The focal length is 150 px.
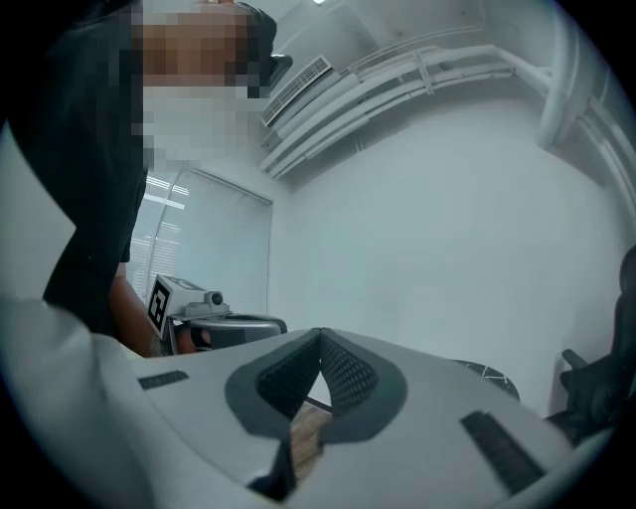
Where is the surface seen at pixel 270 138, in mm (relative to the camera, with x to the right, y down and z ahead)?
(-677, -1604, 1712)

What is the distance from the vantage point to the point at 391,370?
0.175 feet

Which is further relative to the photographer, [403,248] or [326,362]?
[403,248]

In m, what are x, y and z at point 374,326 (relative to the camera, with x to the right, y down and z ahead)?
(0.422, 0.559, 1.065)

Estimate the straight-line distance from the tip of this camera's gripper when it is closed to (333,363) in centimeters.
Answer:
3.2

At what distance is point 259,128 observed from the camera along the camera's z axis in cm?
179.8

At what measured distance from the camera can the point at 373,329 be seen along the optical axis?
1.066 m

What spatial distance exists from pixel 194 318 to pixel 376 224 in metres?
1.283

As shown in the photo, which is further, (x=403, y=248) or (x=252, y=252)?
(x=252, y=252)

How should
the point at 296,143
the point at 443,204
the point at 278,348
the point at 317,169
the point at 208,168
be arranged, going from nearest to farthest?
1. the point at 278,348
2. the point at 443,204
3. the point at 208,168
4. the point at 296,143
5. the point at 317,169

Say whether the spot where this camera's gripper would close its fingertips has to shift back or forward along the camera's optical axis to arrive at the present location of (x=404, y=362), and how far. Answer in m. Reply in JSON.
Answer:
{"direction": "back", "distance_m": 0.049}

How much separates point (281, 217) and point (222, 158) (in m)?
1.019

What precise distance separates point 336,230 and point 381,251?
502mm

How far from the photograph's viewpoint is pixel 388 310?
1027mm

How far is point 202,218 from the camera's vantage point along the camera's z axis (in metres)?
1.180

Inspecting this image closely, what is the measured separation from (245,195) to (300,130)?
930 mm

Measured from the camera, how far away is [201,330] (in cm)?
13.1

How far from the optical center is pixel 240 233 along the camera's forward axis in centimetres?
146.0

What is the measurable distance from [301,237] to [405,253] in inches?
45.23

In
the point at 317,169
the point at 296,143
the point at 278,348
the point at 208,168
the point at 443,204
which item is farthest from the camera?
the point at 317,169

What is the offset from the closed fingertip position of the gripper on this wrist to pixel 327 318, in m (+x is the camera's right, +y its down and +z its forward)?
(0.078, 0.547, 1.237)

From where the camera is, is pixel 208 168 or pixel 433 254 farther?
pixel 208 168

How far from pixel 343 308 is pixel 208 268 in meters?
1.266

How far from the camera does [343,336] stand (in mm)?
92

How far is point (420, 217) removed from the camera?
98.1cm

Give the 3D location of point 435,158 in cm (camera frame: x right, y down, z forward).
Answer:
(95.5, -79.4, 92.5)

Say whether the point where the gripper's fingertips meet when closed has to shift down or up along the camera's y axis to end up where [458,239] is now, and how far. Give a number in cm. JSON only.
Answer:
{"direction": "up", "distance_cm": 15.9}
